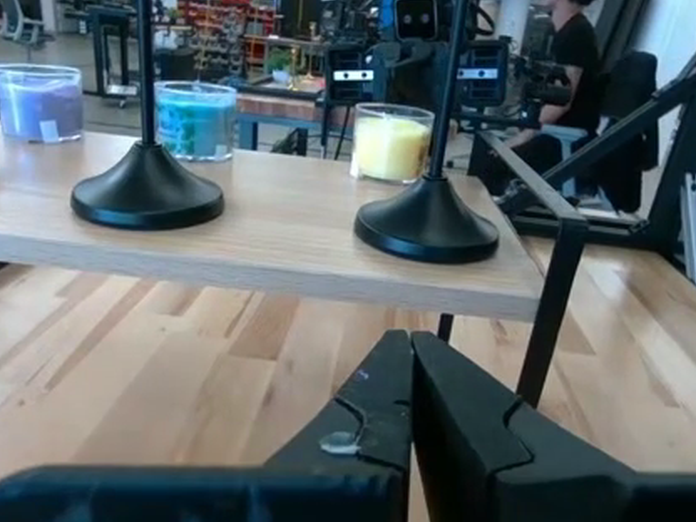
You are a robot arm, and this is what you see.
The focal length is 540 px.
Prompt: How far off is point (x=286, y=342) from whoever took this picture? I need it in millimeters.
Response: 414 millimeters

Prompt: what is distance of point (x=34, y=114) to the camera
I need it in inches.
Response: 13.7 inches

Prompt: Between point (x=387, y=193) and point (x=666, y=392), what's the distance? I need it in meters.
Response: 0.267 meters

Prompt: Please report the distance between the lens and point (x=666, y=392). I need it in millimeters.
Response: 400 millimeters

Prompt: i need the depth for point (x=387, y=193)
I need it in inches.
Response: 13.1 inches

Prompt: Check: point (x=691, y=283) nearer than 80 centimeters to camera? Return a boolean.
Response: true

